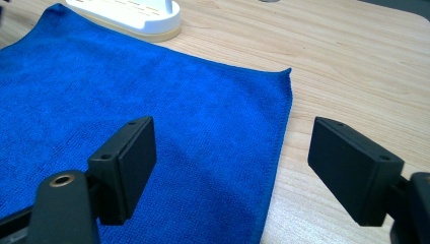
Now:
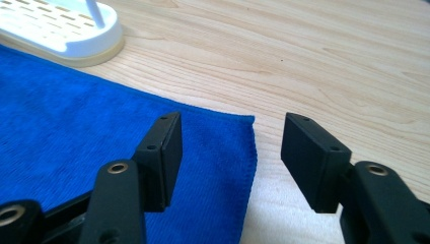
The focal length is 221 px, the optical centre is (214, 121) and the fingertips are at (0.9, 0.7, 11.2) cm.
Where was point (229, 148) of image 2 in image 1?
[270, 94]
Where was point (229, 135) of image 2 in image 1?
[270, 86]
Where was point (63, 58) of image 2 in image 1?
[138, 34]
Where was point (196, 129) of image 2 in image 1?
[243, 83]
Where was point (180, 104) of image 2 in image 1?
[231, 66]
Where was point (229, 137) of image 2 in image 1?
[270, 87]
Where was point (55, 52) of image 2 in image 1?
[133, 29]
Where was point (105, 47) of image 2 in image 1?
[171, 28]
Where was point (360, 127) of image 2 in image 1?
[366, 94]
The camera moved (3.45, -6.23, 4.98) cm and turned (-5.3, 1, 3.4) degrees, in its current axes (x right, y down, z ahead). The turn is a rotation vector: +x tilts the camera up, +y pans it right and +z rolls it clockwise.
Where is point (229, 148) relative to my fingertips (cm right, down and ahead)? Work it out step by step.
In image 1: (270, 94)
Lens distortion: small
Corrected for the turn = (270, 94) rotated by (5.3, -1, -3.4) degrees = (264, 70)
Shift in y = 70 - 148 = -78 px
Pixels from centre = 70 - 121 = -51 px
Depth = (focal length * move down - pixels from centre * move ahead) / shift = (221 * (-6.23) - (-51) * 4.98) / (-78) = (-1376.83 - (-253.98)) / (-78) = -1122.85 / (-78) = 14.4 cm
Right of the camera = (x - centre x) * depth / focal length = (229 - 214) * 14.4 / 221 = 1.0 cm
Down from the camera = (y - centre y) * depth / focal length = (148 - 121) * 14.4 / 221 = 1.8 cm
From the fingertips = (right, down, depth) - fingertips = (1.0, 1.8, 14.4) - (0.9, 0.7, 11.2) = (0.1, 1.1, 3.2) cm
Between the fingers? no
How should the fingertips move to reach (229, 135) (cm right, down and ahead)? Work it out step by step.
In image 1: (270, 86)
Lens distortion: small
Corrected for the turn = (270, 86) rotated by (5.3, -1, -3.4) degrees = (264, 62)
Shift in y = 62 - 135 = -73 px
Pixels from centre = 62 - 121 = -59 px
Depth = (focal length * move down - pixels from centre * move ahead) / shift = (221 * (-6.23) - (-59) * 4.98) / (-73) = (-1376.83 - (-293.82)) / (-73) = -1083.01 / (-73) = 14.8 cm
Right of the camera = (x - centre x) * depth / focal length = (229 - 214) * 14.8 / 221 = 1.0 cm
Down from the camera = (y - centre y) * depth / focal length = (135 - 121) * 14.8 / 221 = 0.9 cm
From the fingertips = (right, down, depth) - fingertips = (1.0, 0.9, 14.8) - (0.9, 0.7, 11.2) = (0.1, 0.2, 3.6) cm
Between the fingers? no
